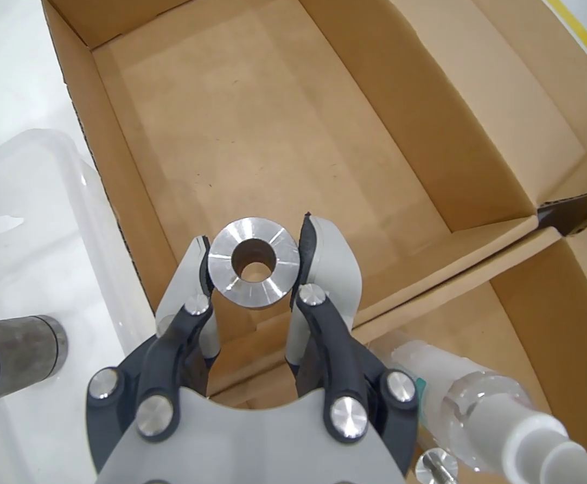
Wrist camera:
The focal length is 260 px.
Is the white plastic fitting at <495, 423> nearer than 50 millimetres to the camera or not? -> no
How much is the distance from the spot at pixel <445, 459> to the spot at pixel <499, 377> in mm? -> roughly 76 millimetres
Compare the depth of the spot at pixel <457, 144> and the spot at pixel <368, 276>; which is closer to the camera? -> the spot at pixel <457, 144>
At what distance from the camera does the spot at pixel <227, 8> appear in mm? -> roughly 222 millimetres
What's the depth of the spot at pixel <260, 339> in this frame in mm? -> roughly 161 millimetres
